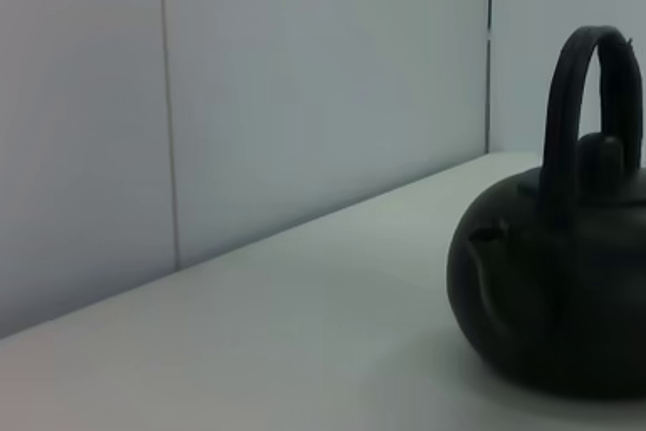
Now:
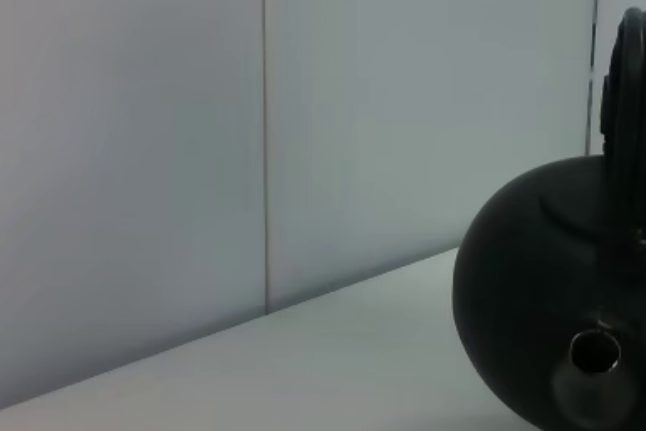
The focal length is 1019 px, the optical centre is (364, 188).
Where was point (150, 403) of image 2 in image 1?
[62, 358]
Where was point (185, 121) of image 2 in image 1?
[87, 86]
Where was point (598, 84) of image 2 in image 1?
[494, 43]
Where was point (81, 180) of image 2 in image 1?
out of view
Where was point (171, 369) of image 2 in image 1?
[83, 327]
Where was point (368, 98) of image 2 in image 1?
[270, 60]
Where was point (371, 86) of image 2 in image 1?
[273, 48]
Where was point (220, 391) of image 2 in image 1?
[131, 344]
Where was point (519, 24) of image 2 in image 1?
out of view
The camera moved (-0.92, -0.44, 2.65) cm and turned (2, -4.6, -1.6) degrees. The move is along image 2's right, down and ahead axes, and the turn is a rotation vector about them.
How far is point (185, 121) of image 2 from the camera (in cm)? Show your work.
Same point in image 1: (87, 86)
Lens distortion: small
Corrected for the turn = (87, 86) rotated by (-2, 4.6, 1.6) degrees = (176, 117)
Disparity in x = 176 − 185 = -9 px, too small to triangulate
Depth by eye ≈ 56.4 cm
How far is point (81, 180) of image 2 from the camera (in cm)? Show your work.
Same point in image 1: out of view, so can't triangulate
Depth by eye ≈ 51.9 cm
